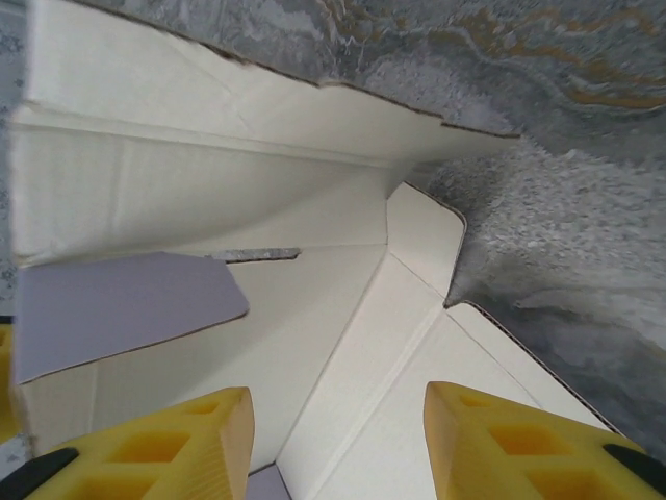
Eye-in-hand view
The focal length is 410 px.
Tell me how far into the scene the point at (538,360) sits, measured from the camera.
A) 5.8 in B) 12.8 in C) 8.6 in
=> A) 5.8 in
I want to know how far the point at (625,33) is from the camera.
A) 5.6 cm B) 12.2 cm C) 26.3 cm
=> B) 12.2 cm
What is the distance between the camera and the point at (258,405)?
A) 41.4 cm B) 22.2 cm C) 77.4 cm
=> B) 22.2 cm
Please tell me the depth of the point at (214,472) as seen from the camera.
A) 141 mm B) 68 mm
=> B) 68 mm
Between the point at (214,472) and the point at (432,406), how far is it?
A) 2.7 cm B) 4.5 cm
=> B) 4.5 cm
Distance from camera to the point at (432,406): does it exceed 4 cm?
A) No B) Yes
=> B) Yes
